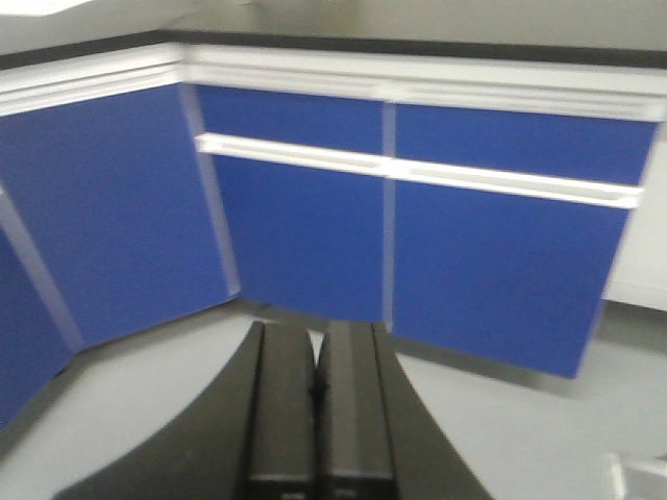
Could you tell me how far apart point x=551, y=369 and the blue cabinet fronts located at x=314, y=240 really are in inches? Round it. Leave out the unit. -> 21
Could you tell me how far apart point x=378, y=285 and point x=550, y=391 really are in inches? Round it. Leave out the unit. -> 18
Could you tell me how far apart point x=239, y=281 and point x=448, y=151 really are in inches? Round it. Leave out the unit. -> 25
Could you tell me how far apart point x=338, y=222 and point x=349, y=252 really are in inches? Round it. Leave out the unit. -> 3
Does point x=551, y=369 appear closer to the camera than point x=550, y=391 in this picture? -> Yes.
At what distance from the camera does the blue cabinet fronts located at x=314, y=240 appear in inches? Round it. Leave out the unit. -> 42
